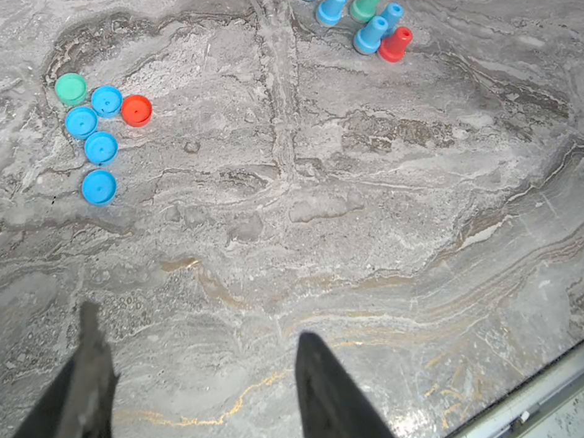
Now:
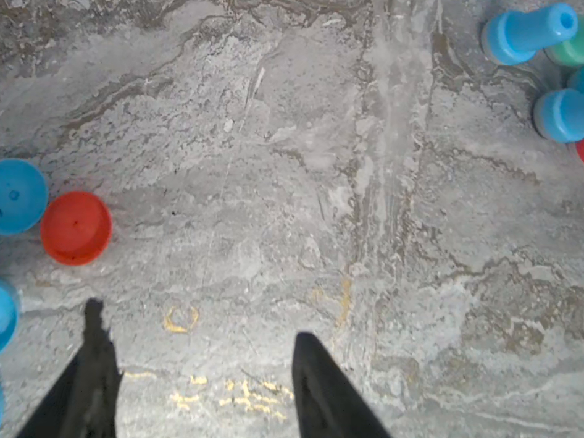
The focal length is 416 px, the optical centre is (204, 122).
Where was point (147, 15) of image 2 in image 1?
[152, 31]
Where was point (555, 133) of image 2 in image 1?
[364, 49]
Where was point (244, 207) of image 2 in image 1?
[212, 99]
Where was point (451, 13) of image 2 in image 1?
[297, 10]
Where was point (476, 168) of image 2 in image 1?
[329, 72]
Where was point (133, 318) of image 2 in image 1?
[169, 149]
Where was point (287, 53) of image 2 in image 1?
[219, 37]
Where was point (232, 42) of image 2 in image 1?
[193, 36]
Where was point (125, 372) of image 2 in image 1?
[169, 171]
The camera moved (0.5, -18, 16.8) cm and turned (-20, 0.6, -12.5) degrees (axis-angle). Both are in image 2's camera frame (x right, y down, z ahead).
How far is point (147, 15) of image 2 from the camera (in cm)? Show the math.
Match in image 1: (152, 31)
Lens distortion: small, but non-square pixels can throw off triangulation
Depth by eye: about 18.2 cm
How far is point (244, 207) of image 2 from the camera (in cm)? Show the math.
Match in image 1: (212, 99)
Lens distortion: small
Corrected for the turn = (212, 99) rotated by (20, -0.6, 12.5) degrees = (230, -53)
Parallax in y = -53 - 207 = -260 px
Pixels from centre = -53 - 122 = -175 px
Depth = (focal length * move down - pixels from centre * move ahead) / parallax = (416 * (-18) - (-175) * 16.8) / (-260) = (-7488 - (-2940)) / (-260) = -4548 / (-260) = 17.5 cm
